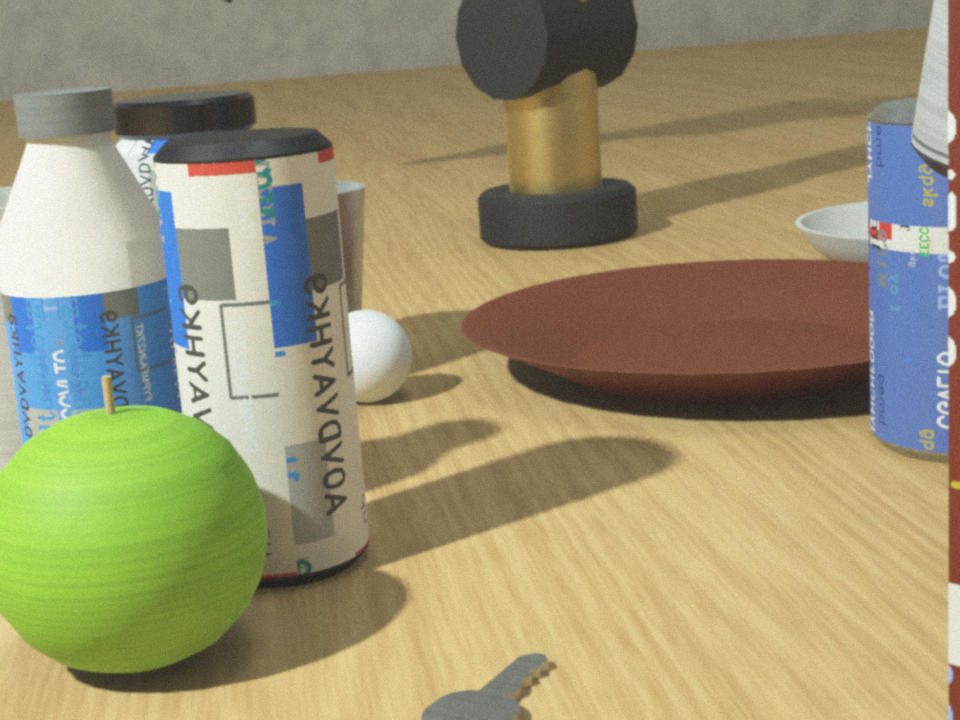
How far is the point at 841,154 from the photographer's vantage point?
1427 millimetres

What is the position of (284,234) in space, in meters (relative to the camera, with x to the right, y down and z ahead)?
(-0.056, -0.036, 0.446)

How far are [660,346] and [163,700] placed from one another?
14.79 inches

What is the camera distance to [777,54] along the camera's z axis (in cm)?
309.6

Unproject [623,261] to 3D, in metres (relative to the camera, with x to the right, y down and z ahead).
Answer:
(0.089, -0.061, 0.971)

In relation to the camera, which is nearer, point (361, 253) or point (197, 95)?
point (197, 95)

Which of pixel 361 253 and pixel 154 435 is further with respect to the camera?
pixel 361 253

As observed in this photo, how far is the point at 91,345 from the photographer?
0.482 m

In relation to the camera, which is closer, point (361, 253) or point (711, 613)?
point (711, 613)

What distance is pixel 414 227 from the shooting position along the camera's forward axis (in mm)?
1173

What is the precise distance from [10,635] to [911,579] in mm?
259

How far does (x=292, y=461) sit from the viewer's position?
460 mm

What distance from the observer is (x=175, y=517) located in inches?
15.37

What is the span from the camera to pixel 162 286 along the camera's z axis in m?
0.496

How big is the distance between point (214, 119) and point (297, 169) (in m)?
0.196

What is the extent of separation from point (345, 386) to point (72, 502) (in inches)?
4.21

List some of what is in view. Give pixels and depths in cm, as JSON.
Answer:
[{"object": "plate", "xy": [692, 329], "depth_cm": 75.5}]

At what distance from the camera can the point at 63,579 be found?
385 millimetres
